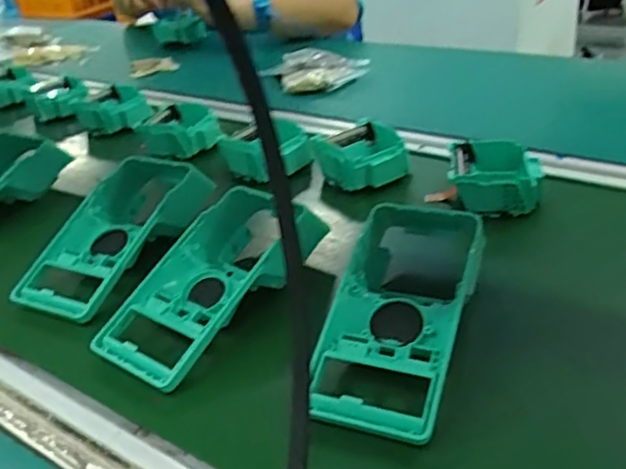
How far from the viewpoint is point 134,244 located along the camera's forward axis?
506 millimetres

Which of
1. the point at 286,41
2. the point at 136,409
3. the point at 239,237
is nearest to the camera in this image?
the point at 136,409

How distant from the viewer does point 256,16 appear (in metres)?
0.998

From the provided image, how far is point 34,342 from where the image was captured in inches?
19.23

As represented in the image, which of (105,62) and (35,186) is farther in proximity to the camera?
(105,62)

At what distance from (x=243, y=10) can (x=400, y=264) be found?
2.145 ft

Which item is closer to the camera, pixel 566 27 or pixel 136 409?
pixel 136 409

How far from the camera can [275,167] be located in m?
0.180

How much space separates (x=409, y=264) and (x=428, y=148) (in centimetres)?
21.0

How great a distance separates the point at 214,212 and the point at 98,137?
364mm

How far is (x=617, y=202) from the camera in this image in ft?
1.760

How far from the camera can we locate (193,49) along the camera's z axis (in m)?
1.051

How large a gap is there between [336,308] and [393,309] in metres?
0.040

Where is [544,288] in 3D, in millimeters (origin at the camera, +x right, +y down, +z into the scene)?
(176, 41, 475)

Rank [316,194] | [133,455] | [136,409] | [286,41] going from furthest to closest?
[286,41]
[316,194]
[136,409]
[133,455]

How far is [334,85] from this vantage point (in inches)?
32.26

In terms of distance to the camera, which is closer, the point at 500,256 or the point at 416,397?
the point at 416,397

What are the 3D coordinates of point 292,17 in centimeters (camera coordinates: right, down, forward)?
(-3.3, -34.8, 100.6)

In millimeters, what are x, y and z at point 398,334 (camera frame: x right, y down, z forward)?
(55, 64, 404)

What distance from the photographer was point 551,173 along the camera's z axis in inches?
22.18

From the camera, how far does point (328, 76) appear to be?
2.709ft

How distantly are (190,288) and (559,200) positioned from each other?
32.1 cm

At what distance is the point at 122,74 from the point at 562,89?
2.194 feet
